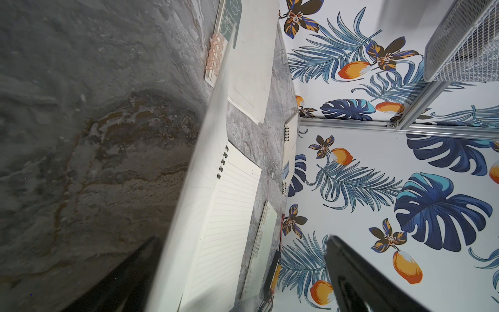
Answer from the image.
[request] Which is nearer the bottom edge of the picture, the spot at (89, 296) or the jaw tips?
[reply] the spot at (89, 296)
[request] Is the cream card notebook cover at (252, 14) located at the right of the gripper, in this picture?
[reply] yep
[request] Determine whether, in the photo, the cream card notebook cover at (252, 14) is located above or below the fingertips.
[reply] above
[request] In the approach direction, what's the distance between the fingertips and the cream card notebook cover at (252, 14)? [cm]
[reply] 28.7 cm
